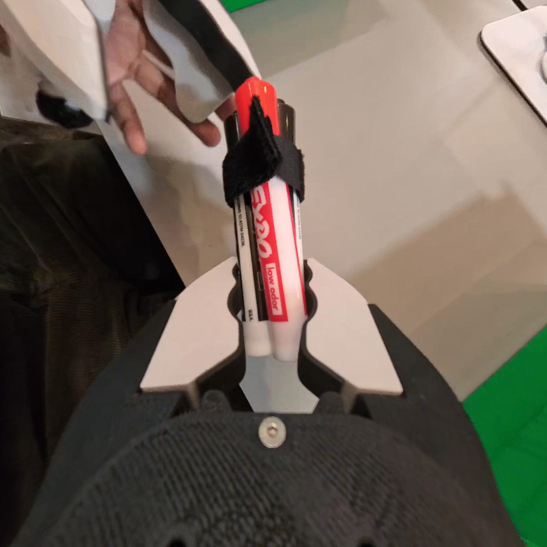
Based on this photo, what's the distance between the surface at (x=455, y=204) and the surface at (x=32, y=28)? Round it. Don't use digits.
Thirty-two centimetres
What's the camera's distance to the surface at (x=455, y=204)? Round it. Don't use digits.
Twenty-four centimetres
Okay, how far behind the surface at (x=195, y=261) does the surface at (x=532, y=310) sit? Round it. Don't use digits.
Four centimetres
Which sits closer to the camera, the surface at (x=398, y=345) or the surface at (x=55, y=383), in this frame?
The surface at (x=398, y=345)
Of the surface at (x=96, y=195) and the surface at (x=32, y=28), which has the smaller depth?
The surface at (x=32, y=28)
